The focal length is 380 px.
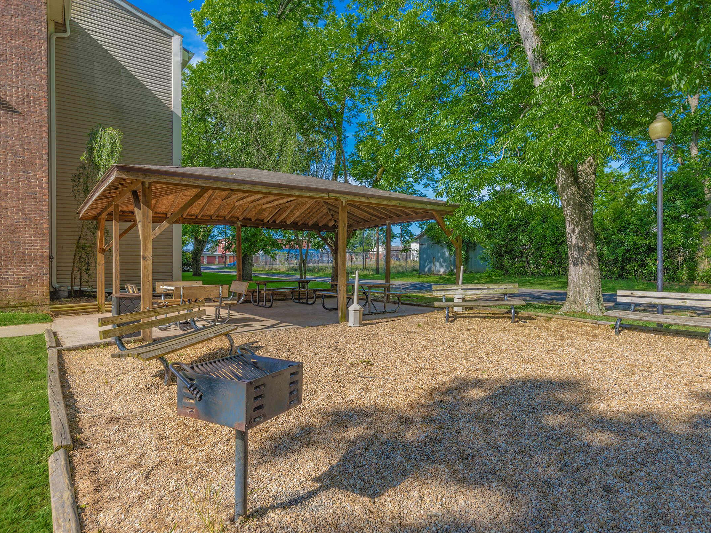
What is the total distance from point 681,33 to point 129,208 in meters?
12.6

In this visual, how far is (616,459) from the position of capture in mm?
2723

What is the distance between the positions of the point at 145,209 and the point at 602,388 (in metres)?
6.51

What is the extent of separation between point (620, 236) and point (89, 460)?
65.5 ft

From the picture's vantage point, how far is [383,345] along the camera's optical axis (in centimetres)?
614

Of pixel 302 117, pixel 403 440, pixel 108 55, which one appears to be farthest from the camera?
pixel 302 117

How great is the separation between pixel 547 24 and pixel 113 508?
11586mm

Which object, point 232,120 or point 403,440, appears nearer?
point 403,440

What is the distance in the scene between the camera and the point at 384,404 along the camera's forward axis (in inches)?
149

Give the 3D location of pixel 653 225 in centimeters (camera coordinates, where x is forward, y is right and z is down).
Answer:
(1591, 1271, -177)

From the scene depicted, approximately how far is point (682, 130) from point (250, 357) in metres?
16.0

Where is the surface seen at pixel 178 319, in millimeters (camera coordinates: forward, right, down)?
(5193, -2336, 699)

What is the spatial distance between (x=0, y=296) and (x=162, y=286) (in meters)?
3.82

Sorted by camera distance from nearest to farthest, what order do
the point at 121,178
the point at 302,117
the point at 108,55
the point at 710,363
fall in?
the point at 710,363 → the point at 121,178 → the point at 108,55 → the point at 302,117

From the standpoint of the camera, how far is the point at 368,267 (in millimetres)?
37070

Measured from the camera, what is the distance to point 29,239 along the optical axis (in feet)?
30.4

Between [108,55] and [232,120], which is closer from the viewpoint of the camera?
[108,55]

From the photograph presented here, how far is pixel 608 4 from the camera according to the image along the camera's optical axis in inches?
300

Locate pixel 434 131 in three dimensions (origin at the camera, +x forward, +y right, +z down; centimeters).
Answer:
(1044, 218, -370)

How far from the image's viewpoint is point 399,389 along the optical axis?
13.6 feet

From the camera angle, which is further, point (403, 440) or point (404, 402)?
point (404, 402)

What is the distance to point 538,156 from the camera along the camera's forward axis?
7.67 meters

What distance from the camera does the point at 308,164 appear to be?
17673mm
